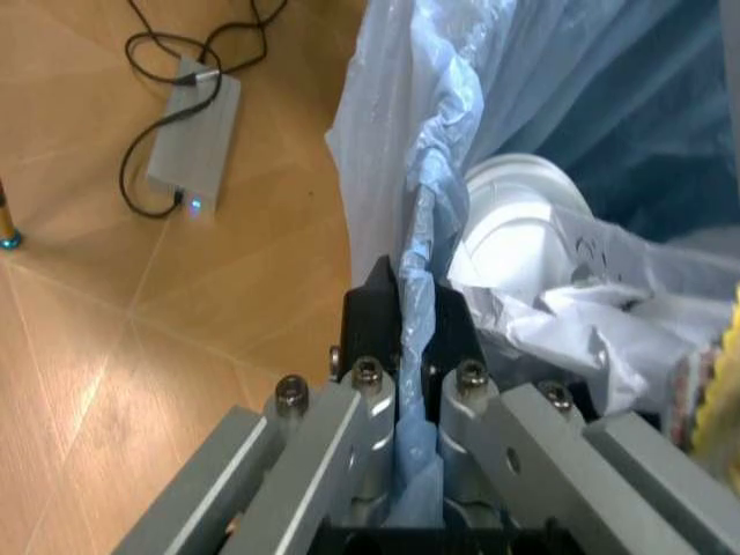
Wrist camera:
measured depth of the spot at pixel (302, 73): 94.7 centimeters
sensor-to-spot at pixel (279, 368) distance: 74.2 centimeters
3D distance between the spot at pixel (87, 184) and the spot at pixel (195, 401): 36.3 centimeters
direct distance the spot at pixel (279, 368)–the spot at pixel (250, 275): 15.5 centimeters
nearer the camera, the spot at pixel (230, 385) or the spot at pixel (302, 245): The spot at pixel (230, 385)
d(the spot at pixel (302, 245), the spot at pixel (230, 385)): 26.8 centimeters
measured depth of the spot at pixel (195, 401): 67.2 centimeters
